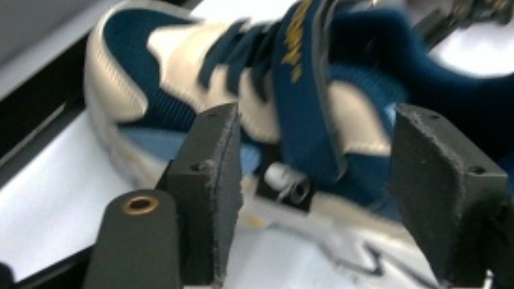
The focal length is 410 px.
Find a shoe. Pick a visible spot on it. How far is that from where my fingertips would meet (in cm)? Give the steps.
Where the fingertips would meet: at (318, 132), depth ≈ 11.2 cm
Shoe: at (316, 70), depth ≈ 13.8 cm
Ahead = object depth − fingertip depth = 13.8 − 11.2 = 2.6 cm
Right of the fingertips ≈ 0.2 cm
Down from the fingertips ≈ -1.9 cm
Straight-line distance = √(ahead² + right² + down²) = √(2.6² + 0.2² + (-1.9)²) = 3.2 cm
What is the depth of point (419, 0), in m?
0.330
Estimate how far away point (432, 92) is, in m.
0.160
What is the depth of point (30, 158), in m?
0.192
